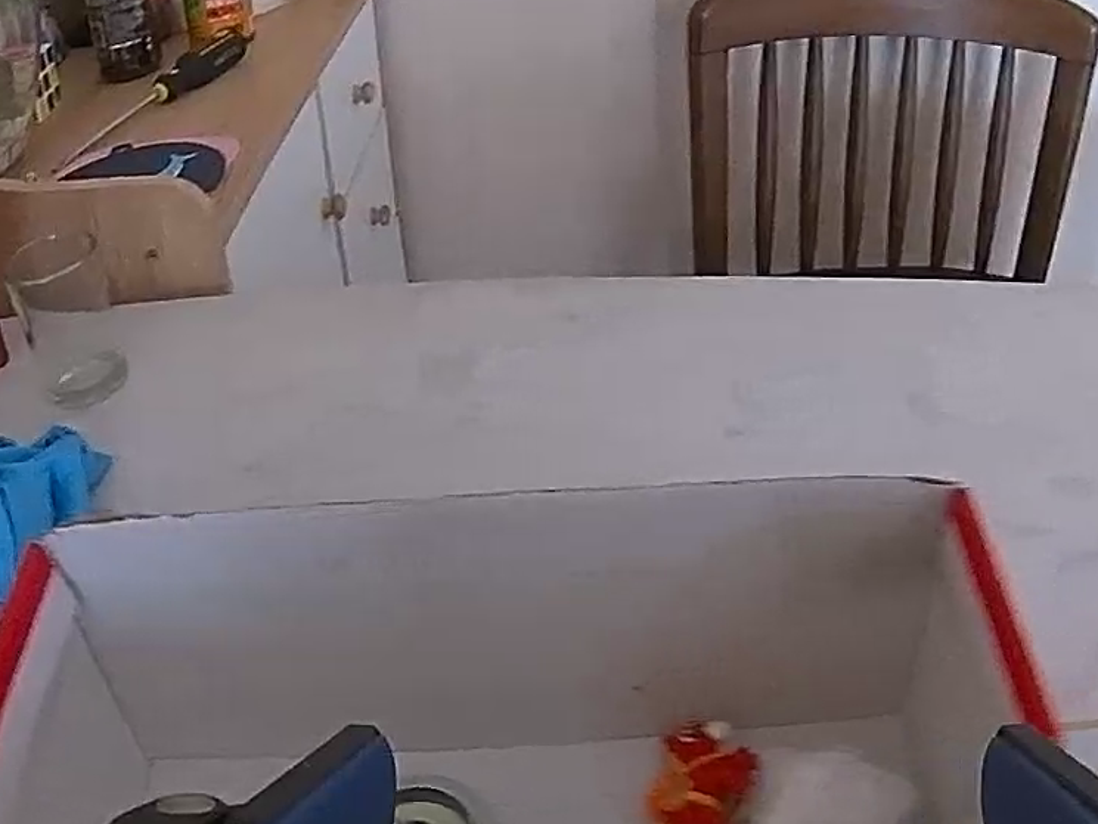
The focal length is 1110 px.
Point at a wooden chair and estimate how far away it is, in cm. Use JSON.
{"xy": [889, 145], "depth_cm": 120.7}
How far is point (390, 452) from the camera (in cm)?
50.2
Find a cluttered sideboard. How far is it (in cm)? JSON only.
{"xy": [232, 115], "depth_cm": 76.1}
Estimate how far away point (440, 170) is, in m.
1.237
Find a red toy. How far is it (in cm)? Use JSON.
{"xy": [700, 790], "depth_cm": 33.8}
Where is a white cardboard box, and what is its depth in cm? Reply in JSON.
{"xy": [498, 618], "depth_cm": 33.7}
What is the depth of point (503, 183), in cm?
125.5
